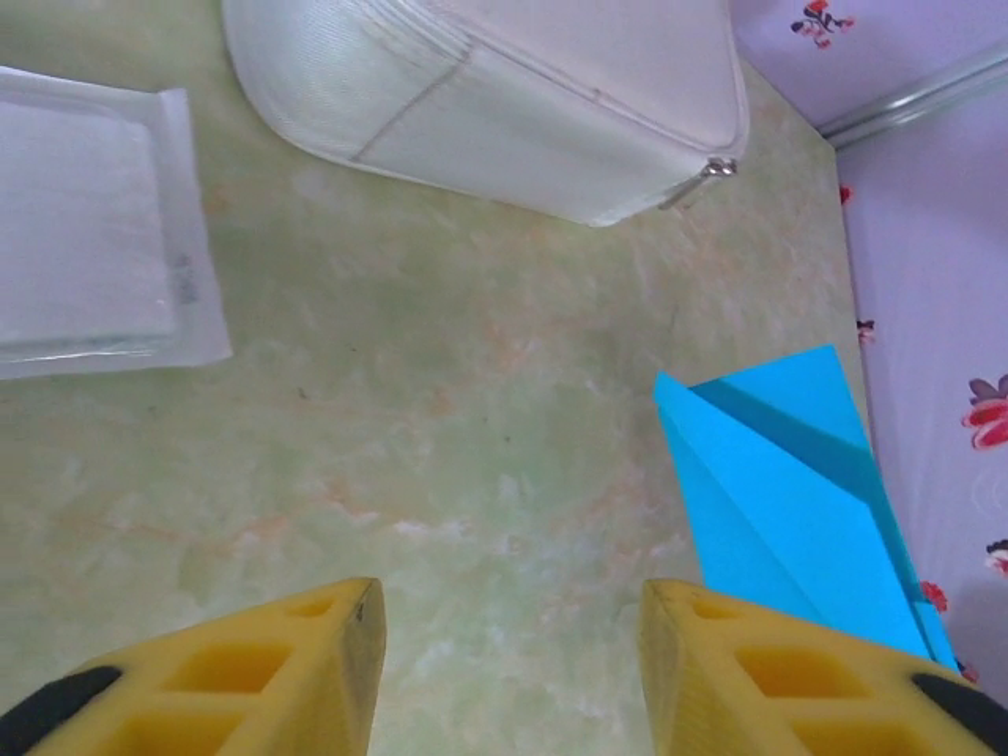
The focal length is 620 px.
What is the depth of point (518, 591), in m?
0.297
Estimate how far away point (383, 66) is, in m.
0.214
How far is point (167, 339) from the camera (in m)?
0.204
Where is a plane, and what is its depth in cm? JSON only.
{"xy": [788, 490], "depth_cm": 24.8}
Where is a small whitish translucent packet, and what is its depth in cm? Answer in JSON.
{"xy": [87, 221], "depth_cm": 19.5}
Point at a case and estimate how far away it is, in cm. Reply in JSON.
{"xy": [520, 95], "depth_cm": 23.6}
